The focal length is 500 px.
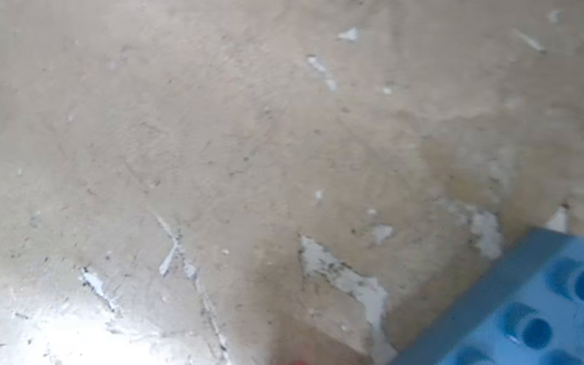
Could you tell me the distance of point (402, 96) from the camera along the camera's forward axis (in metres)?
0.15

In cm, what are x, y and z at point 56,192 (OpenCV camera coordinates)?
(-7.1, 0.3, 14.1)

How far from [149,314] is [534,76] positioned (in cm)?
12.7

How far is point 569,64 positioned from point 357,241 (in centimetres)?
7.4

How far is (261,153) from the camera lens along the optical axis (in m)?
0.15

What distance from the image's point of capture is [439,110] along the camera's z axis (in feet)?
0.50

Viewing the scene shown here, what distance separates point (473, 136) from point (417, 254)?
0.115 ft

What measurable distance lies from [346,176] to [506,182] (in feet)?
0.15

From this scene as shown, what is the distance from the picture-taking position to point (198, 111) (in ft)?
0.47

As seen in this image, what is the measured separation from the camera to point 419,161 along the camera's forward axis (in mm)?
151

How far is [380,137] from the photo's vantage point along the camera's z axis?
5.90 inches

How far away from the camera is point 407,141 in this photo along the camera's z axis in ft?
0.49

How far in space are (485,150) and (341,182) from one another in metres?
0.04

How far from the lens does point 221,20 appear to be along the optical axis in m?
0.14

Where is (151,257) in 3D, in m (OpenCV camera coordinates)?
(-0.043, 0.021, 0.145)

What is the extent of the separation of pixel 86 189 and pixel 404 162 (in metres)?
0.09

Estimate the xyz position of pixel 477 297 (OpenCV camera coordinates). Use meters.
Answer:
(0.049, 0.029, 0.147)

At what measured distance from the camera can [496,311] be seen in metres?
0.14
